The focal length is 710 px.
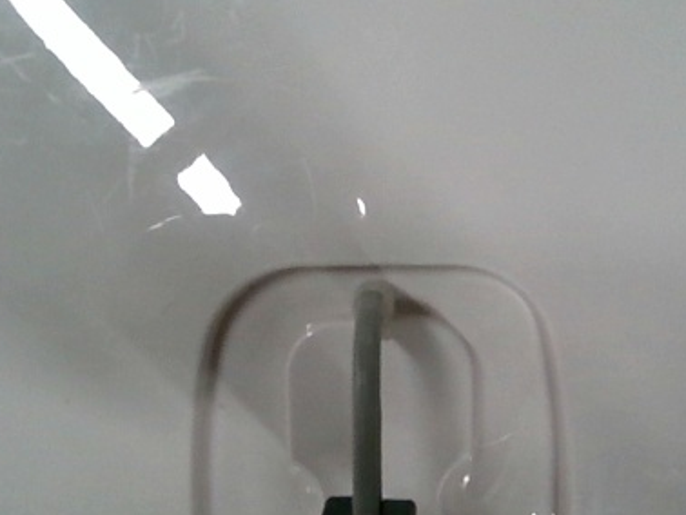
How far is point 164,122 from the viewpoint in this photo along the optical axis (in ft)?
0.588

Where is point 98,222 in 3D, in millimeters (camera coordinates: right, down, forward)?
(-60, -9, 182)

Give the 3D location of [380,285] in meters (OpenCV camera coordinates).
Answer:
(0.010, 0.007, 0.177)

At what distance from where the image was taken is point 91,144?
182 mm

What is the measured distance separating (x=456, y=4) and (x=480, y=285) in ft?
0.223

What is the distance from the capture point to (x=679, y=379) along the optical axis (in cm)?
16.7

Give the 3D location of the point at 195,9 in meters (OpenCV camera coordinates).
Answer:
(-0.035, -0.059, 0.176)

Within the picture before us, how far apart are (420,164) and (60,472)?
12.1cm

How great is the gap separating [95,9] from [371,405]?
116 mm

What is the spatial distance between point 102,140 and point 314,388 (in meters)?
0.081

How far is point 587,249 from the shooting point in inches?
6.64

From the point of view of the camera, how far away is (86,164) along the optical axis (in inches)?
7.17

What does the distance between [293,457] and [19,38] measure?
4.88 inches

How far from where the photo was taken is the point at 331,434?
181 millimetres

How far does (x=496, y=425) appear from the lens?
175 mm

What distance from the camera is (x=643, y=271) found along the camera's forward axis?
0.167m

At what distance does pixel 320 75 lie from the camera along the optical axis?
0.174 metres

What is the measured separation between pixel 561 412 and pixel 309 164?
0.089 m
